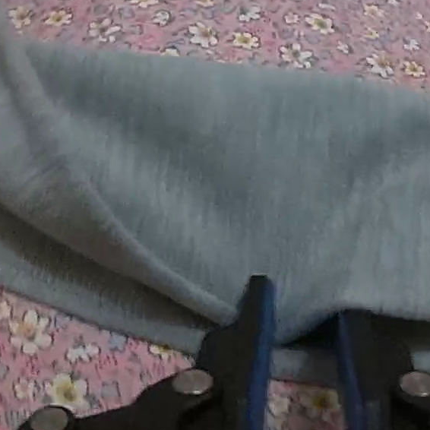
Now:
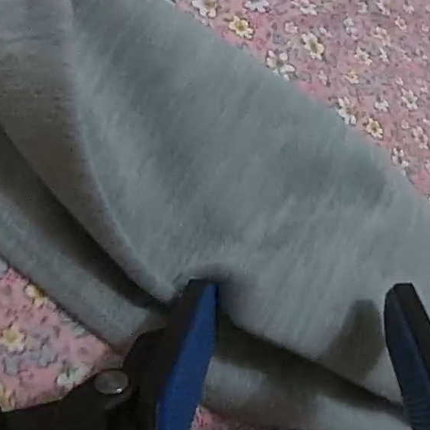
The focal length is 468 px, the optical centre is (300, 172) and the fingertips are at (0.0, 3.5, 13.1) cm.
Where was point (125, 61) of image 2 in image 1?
[149, 132]
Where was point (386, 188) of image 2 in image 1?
out of view
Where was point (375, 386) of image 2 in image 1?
out of view
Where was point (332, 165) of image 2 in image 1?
[384, 133]
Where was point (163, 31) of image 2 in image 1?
[168, 91]
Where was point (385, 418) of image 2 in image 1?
out of view
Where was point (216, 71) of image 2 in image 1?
[234, 101]
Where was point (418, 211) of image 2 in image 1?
out of view
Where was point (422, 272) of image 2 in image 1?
out of view
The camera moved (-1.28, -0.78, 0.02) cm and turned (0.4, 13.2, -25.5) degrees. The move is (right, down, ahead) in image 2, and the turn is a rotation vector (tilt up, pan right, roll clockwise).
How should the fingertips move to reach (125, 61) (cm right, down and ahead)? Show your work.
Match in image 1: (149, 132)
Lens distortion: too large to triangulate
Depth by eye ≈ 11.2 cm
Right of the camera ≈ -4.5 cm
Down from the camera ≈ -2.9 cm
From the fingertips = (right, down, depth) - fingertips = (-4.5, -2.9, 11.2) - (0.0, 3.5, 13.1) = (-4.5, -6.4, -1.9) cm
Is that point where the fingertips would close? no
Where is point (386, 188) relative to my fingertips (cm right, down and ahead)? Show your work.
Match in image 1: out of view, so can't triangulate
Depth by eye ≈ 14.8 cm
Right of the camera = (x - centre x) × depth / focal length = (386 - 300) × 14.8 / 468 = 2.7 cm
Down from the camera = (y - centre y) × depth / focal length = (188 - 172) × 14.8 / 468 = 0.5 cm
From the fingertips = (right, down, depth) - fingertips = (2.7, 0.5, 14.8) - (0.0, 3.5, 13.1) = (2.7, -3.0, 1.7) cm
Is that point where the fingertips would close? no
